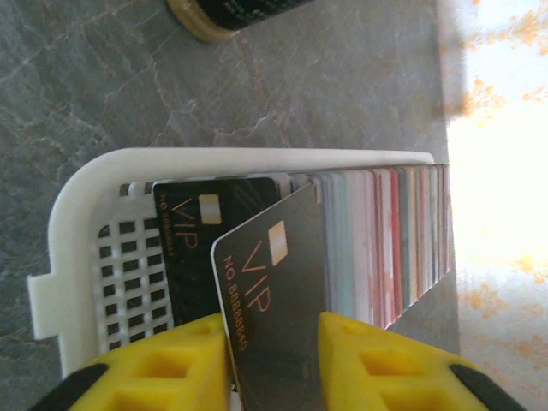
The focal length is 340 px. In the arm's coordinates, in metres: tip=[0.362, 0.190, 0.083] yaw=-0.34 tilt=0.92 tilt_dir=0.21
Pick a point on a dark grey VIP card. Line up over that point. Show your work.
Dark grey VIP card: pixel (278, 283)
Spot straight below the gripper: (265, 323)
Offset right in the picture ≈ 0.007 m
Offset up in the picture ≈ 0.009 m
Picture right, in the arm's axes = (cos(yaw), sin(yaw)) = (cos(-0.34), sin(-0.34)) = (0.943, -0.333)
Picture up, in the arm's axes = (-sin(yaw), cos(yaw)) = (0.333, 0.943)
Move = offset right × picture right + offset up × picture up = 0.007 × (0.943, -0.333) + 0.009 × (0.333, 0.943) = (0.010, 0.006) m
New position = tip + move = (0.362, 0.190) + (0.010, 0.006) = (0.372, 0.196) m
Length of the move = √(0.010² + 0.006²) = 0.012 m
Lined up before moving (within 0.02 m)? 0.012 < 0.02, so yes
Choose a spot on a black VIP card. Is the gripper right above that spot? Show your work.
Black VIP card: pixel (193, 244)
Spot straight below the gripper: (265, 323)
Offset right in the picture ≈ -0.003 m
Offset up in the picture ≈ 0.020 m
Picture right, in the arm's axes = (cos(yaw), sin(yaw)) = (cos(-0.34), sin(-0.34)) = (0.943, -0.333)
Picture up, in the arm's axes = (-sin(yaw), cos(yaw)) = (0.333, 0.943)
Move = offset right × picture right + offset up × picture up = -0.003 × (0.943, -0.333) + 0.020 × (0.333, 0.943) = (0.004, 0.020) m
New position = tip + move = (0.362, 0.190) + (0.004, 0.020) = (0.366, 0.210) m
Length of the move = √(0.004² + 0.020²) = 0.02040 m
Lined up (within 0.02 m)? 0.02040 ≥ 0.02, so no
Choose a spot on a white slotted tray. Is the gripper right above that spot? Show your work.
White slotted tray: pixel (78, 223)
Spot straight below the gripper: (265, 323)
Offset right in the picture ≈ -0.041 m
Offset up in the picture ≈ 0.030 m
Picture right, in the arm's axes = (cos(yaw), sin(yaw)) = (cos(-0.34), sin(-0.34)) = (0.943, -0.333)
Picture up, in the arm's axes = (-sin(yaw), cos(yaw)) = (0.333, 0.943)
Move = offset right × picture right + offset up × picture up = -0.041 × (0.943, -0.333) + 0.030 × (0.333, 0.943) = (-0.029, 0.042) m
New position = tip + move = (0.362, 0.190) + (-0.029, 0.042) = (0.333, 0.232) m
Length of the move = √((-0.029)² + 0.042²) = 0.051 m
Lined up (within 0.02 m)? 0.051 ≥ 0.02, so no
